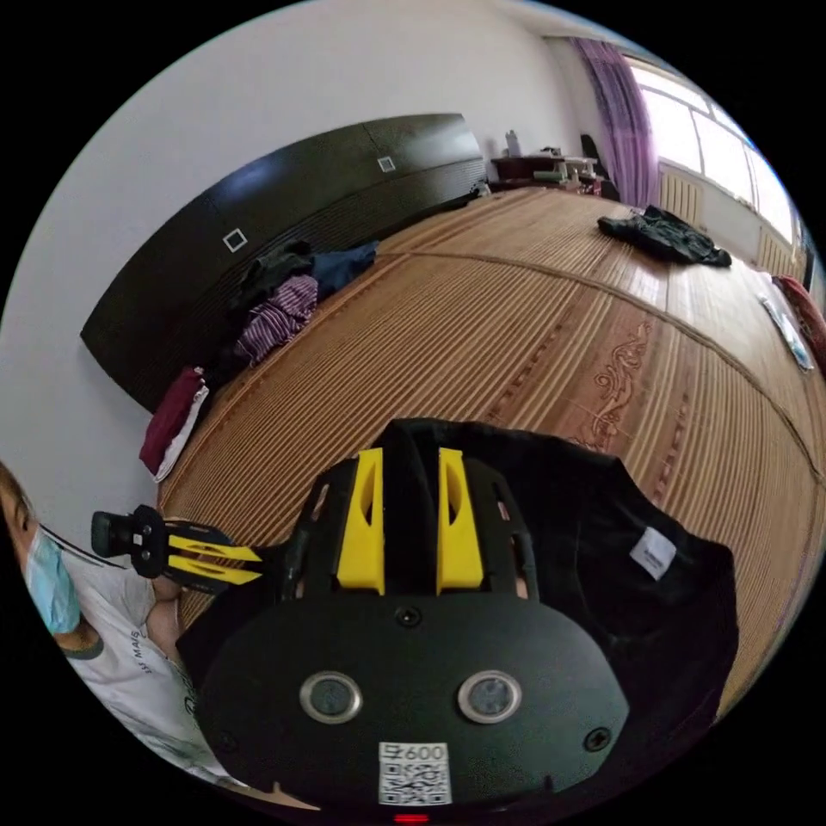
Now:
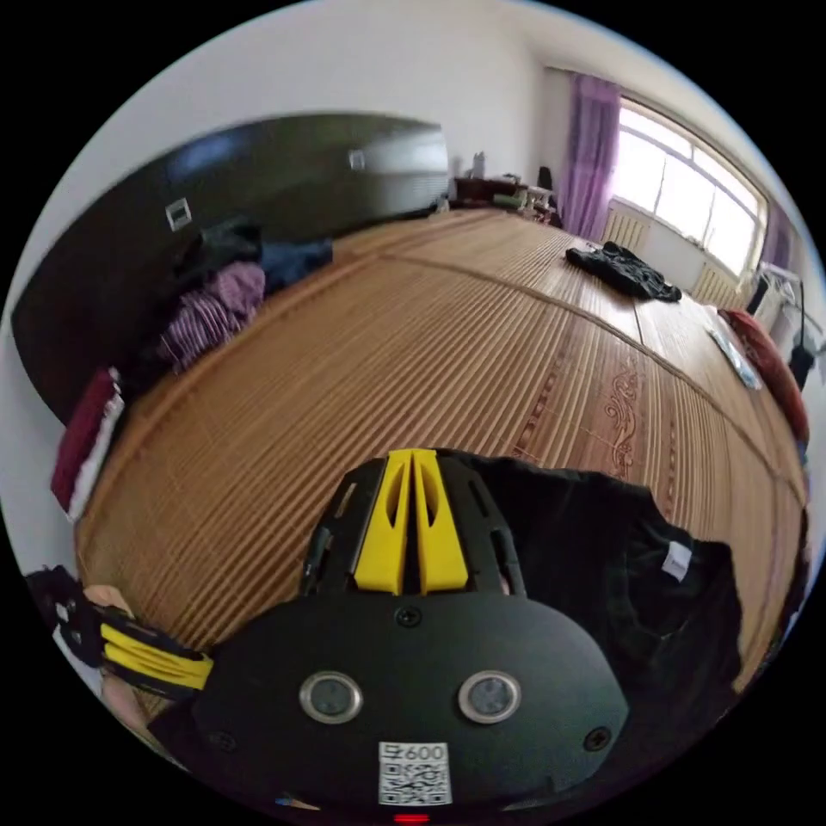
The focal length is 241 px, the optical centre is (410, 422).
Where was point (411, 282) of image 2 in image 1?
[435, 275]
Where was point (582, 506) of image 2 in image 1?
[537, 466]
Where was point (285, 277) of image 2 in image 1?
[334, 283]
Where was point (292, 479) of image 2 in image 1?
[325, 434]
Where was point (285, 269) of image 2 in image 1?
[334, 276]
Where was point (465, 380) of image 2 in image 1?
[457, 357]
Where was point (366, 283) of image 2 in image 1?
[398, 281]
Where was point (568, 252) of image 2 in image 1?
[599, 222]
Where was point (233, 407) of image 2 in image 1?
[293, 388]
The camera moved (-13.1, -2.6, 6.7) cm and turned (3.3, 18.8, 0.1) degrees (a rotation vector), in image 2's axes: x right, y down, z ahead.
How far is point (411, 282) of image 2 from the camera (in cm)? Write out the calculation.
In image 1: (435, 275)
Lens distortion: too large to triangulate
Depth by eye ≈ 52.0 cm
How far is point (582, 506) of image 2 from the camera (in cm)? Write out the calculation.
In image 1: (537, 466)
Lens distortion: too large to triangulate
Depth by eye ≈ 21.5 cm
